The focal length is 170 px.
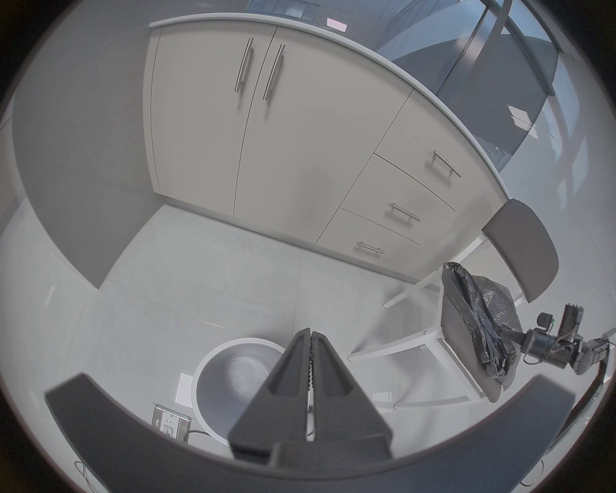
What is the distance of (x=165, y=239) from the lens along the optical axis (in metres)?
0.589

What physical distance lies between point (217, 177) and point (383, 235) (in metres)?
0.700

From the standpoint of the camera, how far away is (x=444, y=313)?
0.314 meters

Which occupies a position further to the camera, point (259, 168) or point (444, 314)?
point (259, 168)

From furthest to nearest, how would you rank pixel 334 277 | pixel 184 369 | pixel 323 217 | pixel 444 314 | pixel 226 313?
pixel 334 277 > pixel 323 217 > pixel 226 313 > pixel 184 369 > pixel 444 314

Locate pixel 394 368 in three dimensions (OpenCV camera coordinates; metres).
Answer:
(0.407, 0.567, 0.612)

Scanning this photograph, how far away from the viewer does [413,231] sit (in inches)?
25.14

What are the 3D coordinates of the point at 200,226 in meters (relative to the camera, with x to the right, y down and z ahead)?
(-0.508, -0.096, 0.702)

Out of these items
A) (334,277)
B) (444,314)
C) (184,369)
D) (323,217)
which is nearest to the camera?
(444,314)

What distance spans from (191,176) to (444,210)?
0.998m

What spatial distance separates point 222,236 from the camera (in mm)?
719

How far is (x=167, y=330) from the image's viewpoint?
16.05 inches

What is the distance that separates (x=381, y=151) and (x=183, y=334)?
0.847 m

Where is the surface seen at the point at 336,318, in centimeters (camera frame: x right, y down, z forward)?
(12.4, 31.2, 68.3)

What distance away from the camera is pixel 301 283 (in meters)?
0.733

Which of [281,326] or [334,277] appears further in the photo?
[334,277]

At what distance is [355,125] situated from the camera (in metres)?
0.385

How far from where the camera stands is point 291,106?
36.0 cm

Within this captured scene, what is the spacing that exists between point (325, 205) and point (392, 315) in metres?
0.692

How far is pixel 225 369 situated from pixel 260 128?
72.9cm

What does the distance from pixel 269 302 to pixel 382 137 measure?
0.681m

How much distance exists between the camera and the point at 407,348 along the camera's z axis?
378mm

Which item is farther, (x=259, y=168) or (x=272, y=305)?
(x=272, y=305)
